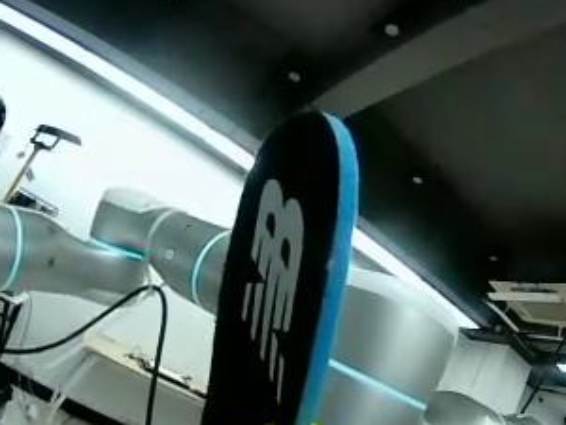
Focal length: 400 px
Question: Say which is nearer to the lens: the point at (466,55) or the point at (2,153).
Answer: Should be the point at (466,55).

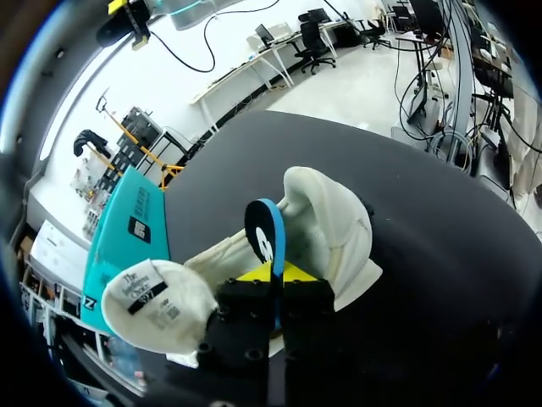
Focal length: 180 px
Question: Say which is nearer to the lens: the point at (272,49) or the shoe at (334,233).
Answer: Should be the shoe at (334,233).

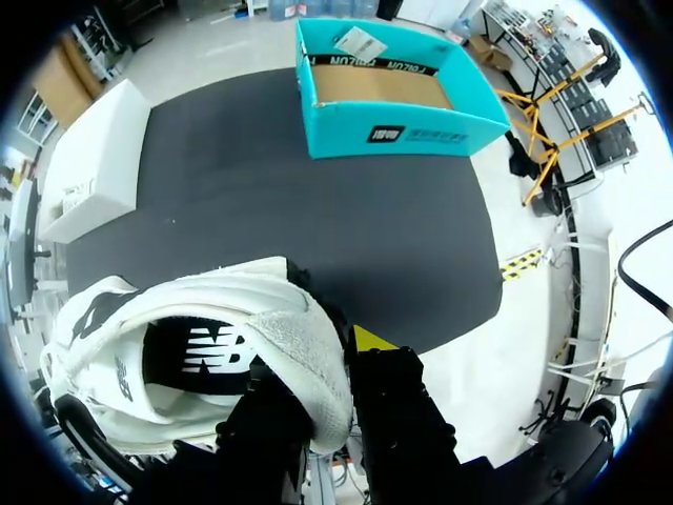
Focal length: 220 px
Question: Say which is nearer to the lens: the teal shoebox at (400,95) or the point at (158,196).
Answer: Should be the point at (158,196).

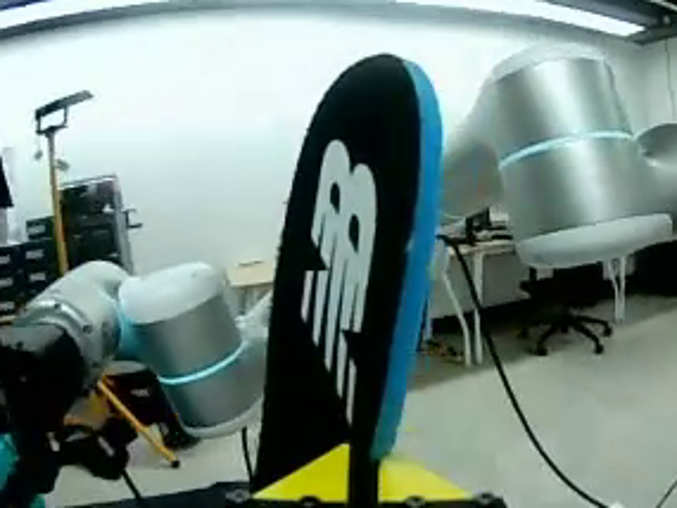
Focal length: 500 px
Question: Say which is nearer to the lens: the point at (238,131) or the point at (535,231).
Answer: Should be the point at (535,231).

